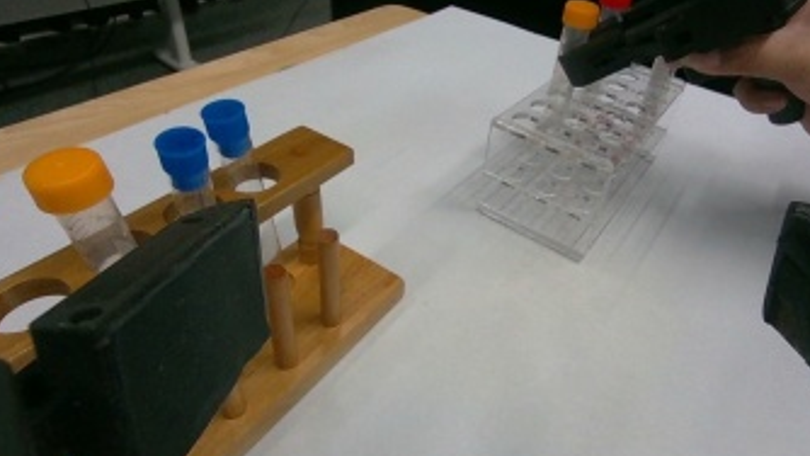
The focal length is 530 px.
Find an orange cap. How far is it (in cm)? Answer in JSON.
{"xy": [66, 178], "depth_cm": 15.5}
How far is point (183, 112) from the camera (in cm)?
42.1
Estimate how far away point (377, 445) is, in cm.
22.9
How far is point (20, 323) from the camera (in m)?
0.256
